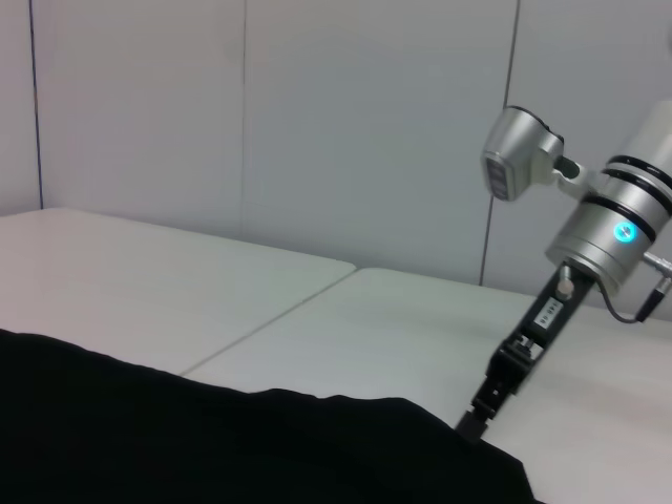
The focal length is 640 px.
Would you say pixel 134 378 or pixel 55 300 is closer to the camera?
pixel 134 378

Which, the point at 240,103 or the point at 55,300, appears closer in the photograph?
the point at 55,300

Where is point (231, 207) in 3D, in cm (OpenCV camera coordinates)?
(-15.5, -7.7, 101.5)

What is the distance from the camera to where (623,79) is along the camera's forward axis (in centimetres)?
76.5

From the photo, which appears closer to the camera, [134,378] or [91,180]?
[134,378]

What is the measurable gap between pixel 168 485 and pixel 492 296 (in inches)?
21.16

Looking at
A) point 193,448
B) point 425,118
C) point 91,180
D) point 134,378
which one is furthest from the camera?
point 91,180

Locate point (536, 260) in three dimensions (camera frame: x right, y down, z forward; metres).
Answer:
(0.275, 0.007, 0.854)

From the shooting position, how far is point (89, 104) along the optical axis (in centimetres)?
105.8

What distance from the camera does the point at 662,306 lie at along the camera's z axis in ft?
2.613

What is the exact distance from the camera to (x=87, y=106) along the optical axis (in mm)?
1062

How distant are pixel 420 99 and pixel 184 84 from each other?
371 mm

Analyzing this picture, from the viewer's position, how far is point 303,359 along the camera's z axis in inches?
23.69

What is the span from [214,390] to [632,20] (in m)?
0.629

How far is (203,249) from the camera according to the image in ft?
3.117

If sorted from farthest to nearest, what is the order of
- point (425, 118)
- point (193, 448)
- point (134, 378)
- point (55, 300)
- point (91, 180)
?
point (91, 180), point (425, 118), point (55, 300), point (134, 378), point (193, 448)

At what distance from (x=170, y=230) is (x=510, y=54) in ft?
1.892

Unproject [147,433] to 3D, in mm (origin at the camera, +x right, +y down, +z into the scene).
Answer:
(-128, 125, 454)

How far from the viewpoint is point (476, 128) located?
0.843m

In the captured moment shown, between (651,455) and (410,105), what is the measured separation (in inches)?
21.26

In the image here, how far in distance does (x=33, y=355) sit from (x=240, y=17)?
580mm

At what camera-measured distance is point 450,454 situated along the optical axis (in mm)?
428

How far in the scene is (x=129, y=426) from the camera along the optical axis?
0.462 metres
